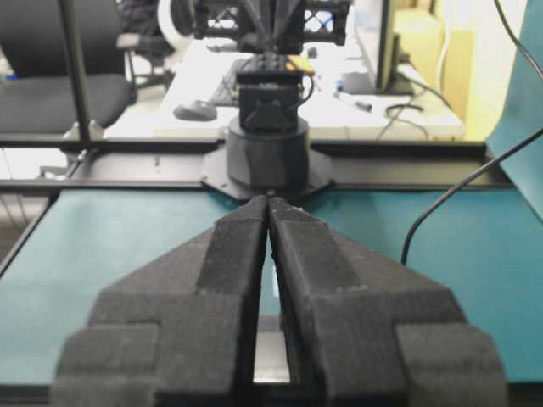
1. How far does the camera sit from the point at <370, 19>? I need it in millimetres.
about 1195 millimetres
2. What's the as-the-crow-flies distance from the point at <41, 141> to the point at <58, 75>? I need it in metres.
about 1.411 metres
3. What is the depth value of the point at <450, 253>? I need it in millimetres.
about 683 millimetres
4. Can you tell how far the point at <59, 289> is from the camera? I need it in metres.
about 0.590 metres
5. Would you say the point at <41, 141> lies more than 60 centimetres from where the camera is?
yes
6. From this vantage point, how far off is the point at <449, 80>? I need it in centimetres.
about 179.3 centimetres
